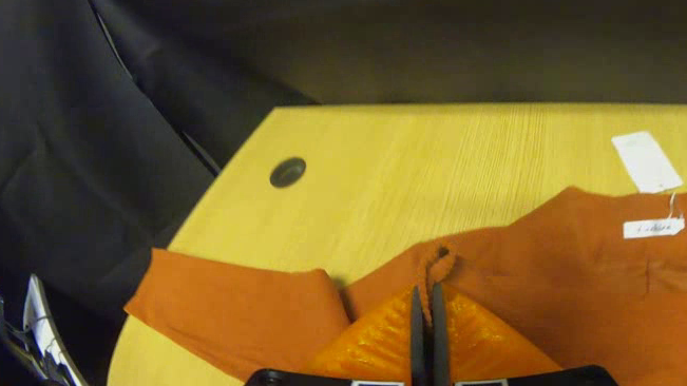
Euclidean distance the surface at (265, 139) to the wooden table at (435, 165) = 30.2 centimeters
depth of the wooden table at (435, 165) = 36.3 centimeters
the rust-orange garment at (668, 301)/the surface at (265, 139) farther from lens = The surface at (265, 139)
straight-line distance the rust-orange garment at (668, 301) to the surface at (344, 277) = 28.0 centimeters
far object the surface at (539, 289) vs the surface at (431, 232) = The surface at (431, 232)
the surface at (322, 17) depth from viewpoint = 33.4 centimeters
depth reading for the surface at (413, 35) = 31.8 centimeters
